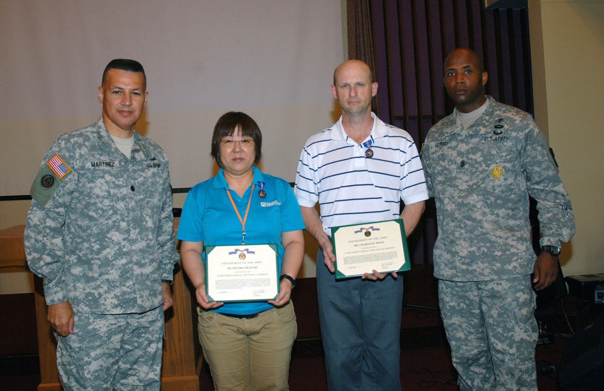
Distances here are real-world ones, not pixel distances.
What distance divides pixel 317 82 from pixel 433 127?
2521 millimetres

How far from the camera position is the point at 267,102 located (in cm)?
482

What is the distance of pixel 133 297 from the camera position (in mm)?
1862

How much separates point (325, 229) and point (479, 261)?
778 millimetres

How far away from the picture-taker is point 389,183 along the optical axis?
2.08 metres

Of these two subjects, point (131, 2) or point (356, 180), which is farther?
point (131, 2)

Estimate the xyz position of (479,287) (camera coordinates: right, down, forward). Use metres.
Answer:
(0.88, 0.46, 2.21)

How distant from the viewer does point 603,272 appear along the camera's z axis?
4.27 metres

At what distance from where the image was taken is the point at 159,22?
15.4 ft

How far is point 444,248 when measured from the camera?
7.54 ft

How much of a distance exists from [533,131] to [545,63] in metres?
2.43

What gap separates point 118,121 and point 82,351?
952mm

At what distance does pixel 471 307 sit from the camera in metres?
2.23

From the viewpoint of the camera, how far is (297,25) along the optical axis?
4.77 meters

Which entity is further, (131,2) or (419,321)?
(131,2)

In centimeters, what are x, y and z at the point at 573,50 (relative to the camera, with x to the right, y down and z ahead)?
(253, -135, 415)

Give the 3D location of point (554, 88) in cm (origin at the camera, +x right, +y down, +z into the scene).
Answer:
(236, -100, 415)

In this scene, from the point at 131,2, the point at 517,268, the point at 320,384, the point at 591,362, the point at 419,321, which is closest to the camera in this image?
the point at 591,362

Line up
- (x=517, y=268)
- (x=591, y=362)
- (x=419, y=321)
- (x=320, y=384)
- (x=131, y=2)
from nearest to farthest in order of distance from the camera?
(x=591, y=362) → (x=517, y=268) → (x=320, y=384) → (x=419, y=321) → (x=131, y=2)

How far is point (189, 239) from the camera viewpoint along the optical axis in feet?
6.29

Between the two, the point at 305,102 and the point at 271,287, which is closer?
the point at 271,287

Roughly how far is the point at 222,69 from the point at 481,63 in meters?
3.08

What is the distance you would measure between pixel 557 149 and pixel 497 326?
2712 millimetres
